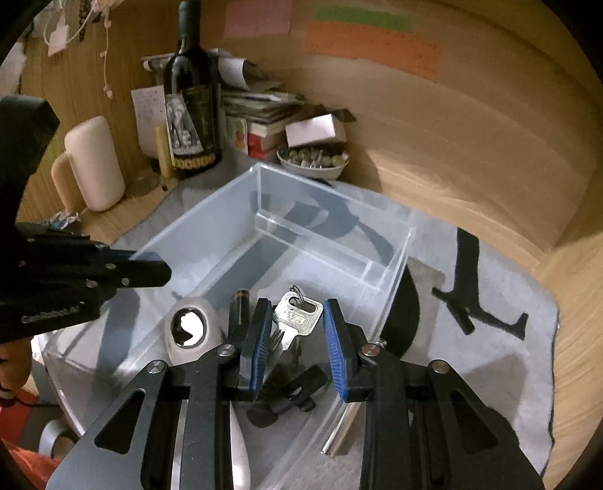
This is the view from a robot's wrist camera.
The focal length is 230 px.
I'm trying to figure out if the silver metal key at (300, 319) or the spot at pixel (256, 75) is closer to the camera. Which? Answer in a sentence.
Answer: It's the silver metal key at (300, 319).
Does the spot at pixel (432, 369) lie beyond 0.04 metres of the camera?
Answer: yes
How far away does the spot at pixel (241, 273) sit from the point where this was shot? Tell me briefly.
Answer: 0.223 metres.
Check: the spot at pixel (249, 109) nearer than 0.38 metres to camera?
Answer: yes
